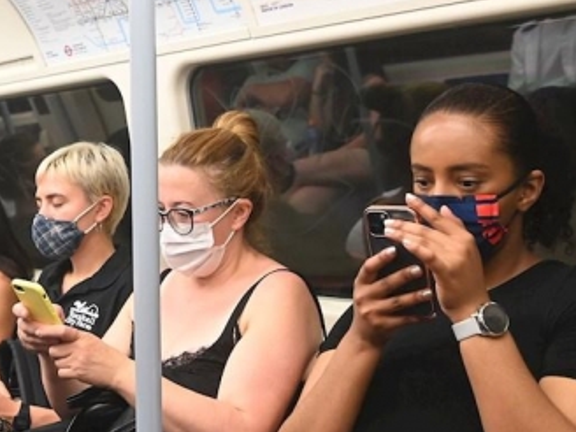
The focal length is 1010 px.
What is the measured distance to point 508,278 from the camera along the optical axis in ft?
6.85

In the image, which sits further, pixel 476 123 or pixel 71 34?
pixel 71 34

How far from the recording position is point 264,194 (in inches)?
104

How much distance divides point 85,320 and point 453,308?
1.47m

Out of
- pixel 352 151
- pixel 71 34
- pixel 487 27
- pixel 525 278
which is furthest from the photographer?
pixel 71 34

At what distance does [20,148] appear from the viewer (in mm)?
4558

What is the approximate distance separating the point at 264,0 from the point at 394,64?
0.45 meters

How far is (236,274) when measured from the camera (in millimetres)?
2502

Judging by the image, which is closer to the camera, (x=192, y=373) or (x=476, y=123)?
(x=476, y=123)

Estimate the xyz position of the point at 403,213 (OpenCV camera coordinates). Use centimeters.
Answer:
(21, 0, 187)

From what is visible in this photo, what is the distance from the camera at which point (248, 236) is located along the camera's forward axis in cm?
261

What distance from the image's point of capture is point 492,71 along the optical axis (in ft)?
8.95

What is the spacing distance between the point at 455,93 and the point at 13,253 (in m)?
1.98

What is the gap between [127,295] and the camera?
2.93 metres

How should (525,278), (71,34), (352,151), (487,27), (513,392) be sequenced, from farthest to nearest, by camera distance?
1. (71,34)
2. (352,151)
3. (487,27)
4. (525,278)
5. (513,392)

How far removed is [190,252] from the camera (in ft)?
8.10

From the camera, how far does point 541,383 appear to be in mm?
1880

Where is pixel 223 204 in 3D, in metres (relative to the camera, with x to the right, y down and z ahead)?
(-0.16, -0.03, 2.49)

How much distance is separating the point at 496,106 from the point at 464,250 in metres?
0.40

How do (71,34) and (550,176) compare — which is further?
(71,34)

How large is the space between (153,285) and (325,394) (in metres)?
0.42

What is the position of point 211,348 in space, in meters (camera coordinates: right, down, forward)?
(-0.18, 0.32, 2.39)

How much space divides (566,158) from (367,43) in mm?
903
